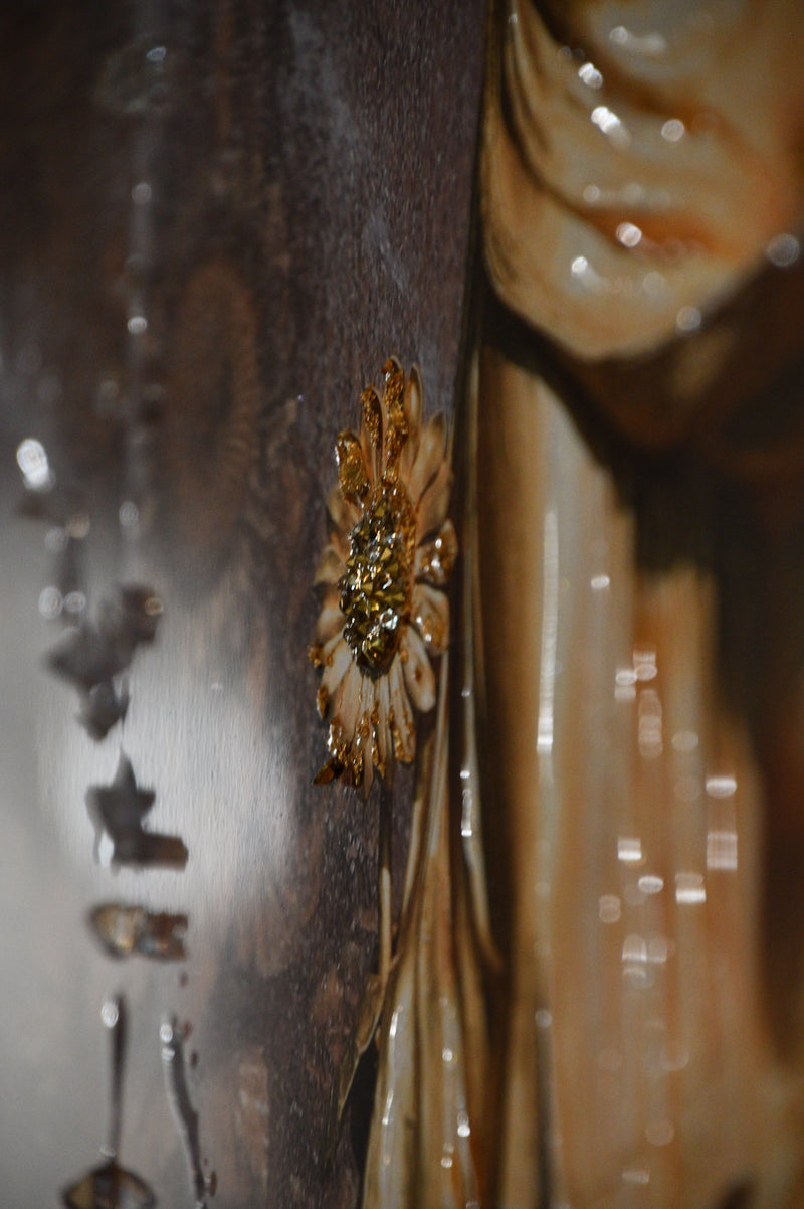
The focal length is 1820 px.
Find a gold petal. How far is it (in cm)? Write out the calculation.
Location: (394, 413)
Opposite edges: (394, 358), (395, 469)
Size in the image = √((395 - 394)² + (469 - 358)²) = 111 px
Actual size ≈ 1.1 cm
Depth = focal length × actual size / size in the image = 1820 × 1.1 / 111 = 18.0 cm
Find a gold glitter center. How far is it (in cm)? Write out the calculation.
Location: (379, 578)
Opposite edges: (367, 675), (389, 484)
Size in the image = √((389 - 367)² + (675 - 484)²) = 192 px
Actual size ≈ 1.8 cm
Depth = focal length × actual size / size in the image = 1820 × 1.8 / 192 = 17.1 cm
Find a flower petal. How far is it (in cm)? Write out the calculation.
Location: (412, 420)
Opposite edges: (407, 478), (417, 365)
Size in the image = √((417 - 407)² + (478 - 365)²) = 113 px
Actual size ≈ 1.0 cm
Depth = focal length × actual size / size in the image = 1820 × 1.0 / 113 = 16.1 cm
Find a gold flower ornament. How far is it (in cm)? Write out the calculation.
Location: (385, 582)
Opposite edges: (367, 790), (400, 365)
Size in the image = √((400 - 367)² + (790 - 365)²) = 426 px
Actual size ≈ 4.0 cm
Depth = focal length × actual size / size in the image = 1820 × 4.0 / 426 = 17.1 cm
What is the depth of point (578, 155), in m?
0.132
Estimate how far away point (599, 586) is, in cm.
13.1
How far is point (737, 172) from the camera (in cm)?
12.2
